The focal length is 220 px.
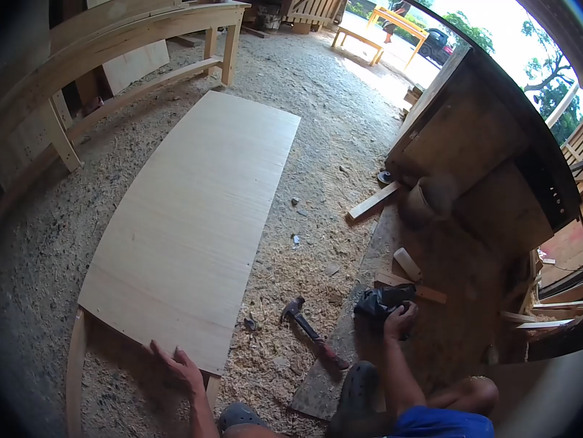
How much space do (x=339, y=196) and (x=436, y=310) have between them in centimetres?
68.1

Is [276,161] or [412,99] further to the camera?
[412,99]

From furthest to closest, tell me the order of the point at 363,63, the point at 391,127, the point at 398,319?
the point at 363,63
the point at 391,127
the point at 398,319

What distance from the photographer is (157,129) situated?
0.82 m

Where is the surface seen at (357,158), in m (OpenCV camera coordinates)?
(0.338, -0.312, 1.087)

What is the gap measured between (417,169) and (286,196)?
702 millimetres

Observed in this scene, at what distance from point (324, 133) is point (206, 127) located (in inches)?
23.20

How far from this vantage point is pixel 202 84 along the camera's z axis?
104.1 centimetres

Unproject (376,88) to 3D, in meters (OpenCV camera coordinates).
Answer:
(0.758, -1.170, 1.651)

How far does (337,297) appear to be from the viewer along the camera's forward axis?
0.71 metres

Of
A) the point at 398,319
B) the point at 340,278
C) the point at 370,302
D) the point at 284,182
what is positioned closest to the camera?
the point at 398,319

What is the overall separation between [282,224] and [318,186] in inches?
9.61

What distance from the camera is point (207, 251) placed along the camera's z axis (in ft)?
1.86

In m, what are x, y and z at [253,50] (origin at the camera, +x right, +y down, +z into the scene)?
(-0.315, -1.349, 1.398)

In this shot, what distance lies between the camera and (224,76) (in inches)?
39.92

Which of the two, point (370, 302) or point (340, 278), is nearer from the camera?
point (370, 302)

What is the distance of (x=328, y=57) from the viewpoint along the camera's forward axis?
1.72m

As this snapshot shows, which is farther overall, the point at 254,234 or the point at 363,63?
the point at 363,63

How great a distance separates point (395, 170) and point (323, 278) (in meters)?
0.74

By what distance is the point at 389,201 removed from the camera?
38.98 inches

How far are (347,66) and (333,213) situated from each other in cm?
168.7

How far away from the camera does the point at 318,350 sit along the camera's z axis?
60.5cm

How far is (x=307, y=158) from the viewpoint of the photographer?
3.183 feet
